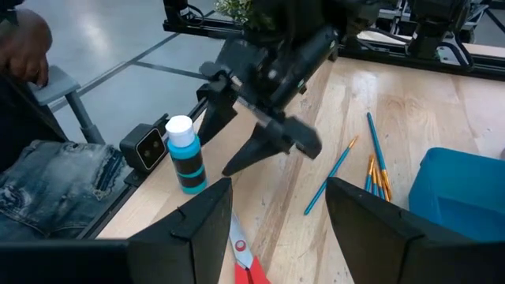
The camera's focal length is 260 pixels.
Q1. Tell me how far the end effector's fingertips are from the red scissors. Measure in meters.
A1. 0.172 meters.

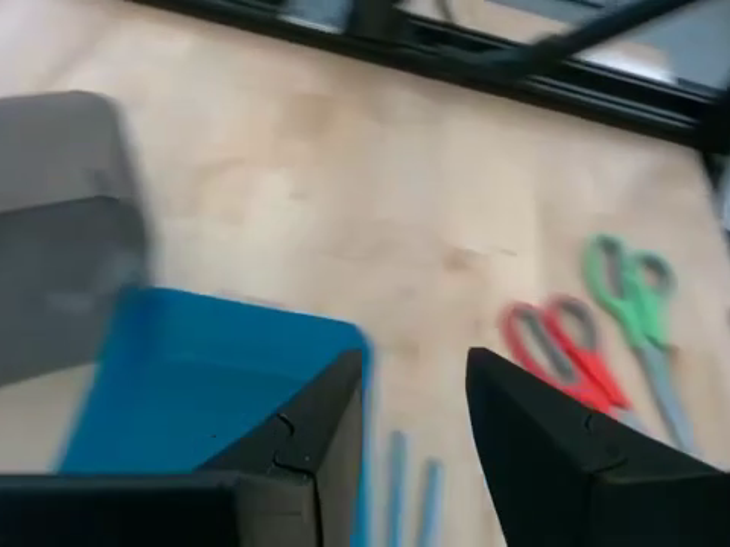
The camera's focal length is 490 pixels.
Q2. Tell me how far the end effector's fingertips are from the green-handled scissors seen at <630, 278>. Measure in meters.
A2. 0.343 meters.

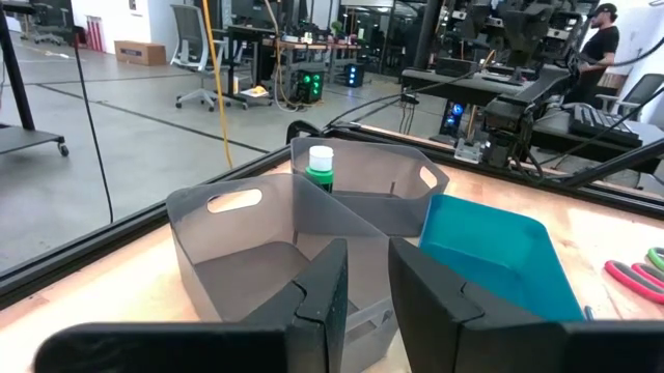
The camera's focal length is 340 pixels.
Q3. Tell me how far the end effector's fingertips are from the teal tray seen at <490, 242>. Measure in meters.
A3. 0.348 meters.

